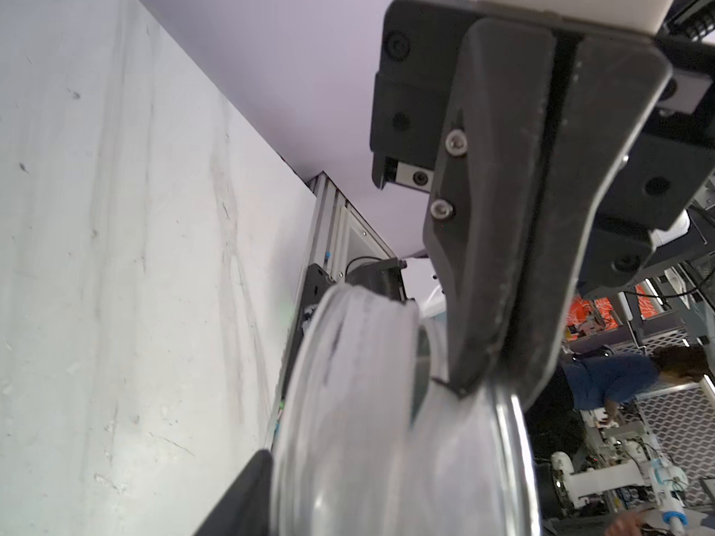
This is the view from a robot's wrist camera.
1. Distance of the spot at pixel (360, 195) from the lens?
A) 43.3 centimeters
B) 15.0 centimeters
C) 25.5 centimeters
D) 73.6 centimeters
D
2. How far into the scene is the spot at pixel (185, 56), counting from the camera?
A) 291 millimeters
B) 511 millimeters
B
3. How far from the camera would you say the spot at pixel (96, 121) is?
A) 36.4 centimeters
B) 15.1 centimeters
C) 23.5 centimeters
A
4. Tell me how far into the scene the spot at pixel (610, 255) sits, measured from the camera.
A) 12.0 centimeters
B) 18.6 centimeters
A
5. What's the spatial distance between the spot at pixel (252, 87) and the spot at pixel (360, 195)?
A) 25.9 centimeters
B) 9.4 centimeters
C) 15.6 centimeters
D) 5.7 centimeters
A
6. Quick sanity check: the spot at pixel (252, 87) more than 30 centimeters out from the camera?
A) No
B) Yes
B
